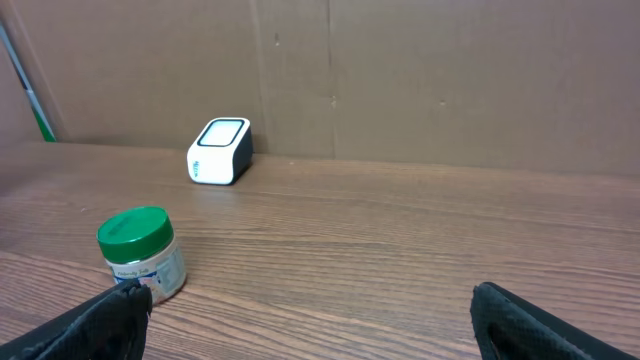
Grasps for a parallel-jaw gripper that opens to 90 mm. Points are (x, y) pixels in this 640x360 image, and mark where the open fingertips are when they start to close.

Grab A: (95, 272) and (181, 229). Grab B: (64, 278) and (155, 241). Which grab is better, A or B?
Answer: A

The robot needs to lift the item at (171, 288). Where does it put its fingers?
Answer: [[95, 266], [183, 232]]

